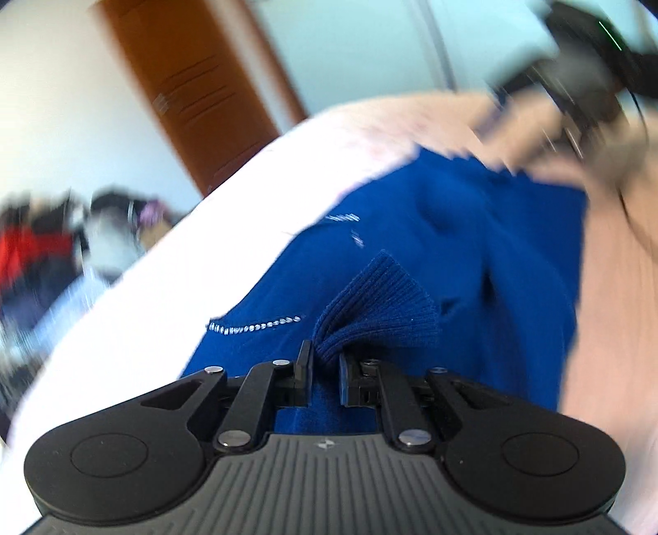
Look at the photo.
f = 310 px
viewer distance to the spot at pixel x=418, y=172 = 353 mm.
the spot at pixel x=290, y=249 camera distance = 348 mm.
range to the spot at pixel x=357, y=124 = 607 mm.
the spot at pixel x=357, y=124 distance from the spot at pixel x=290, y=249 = 409 mm.
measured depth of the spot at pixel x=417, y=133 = 469 mm.
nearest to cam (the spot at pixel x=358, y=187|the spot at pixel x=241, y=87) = The spot at pixel x=358, y=187.
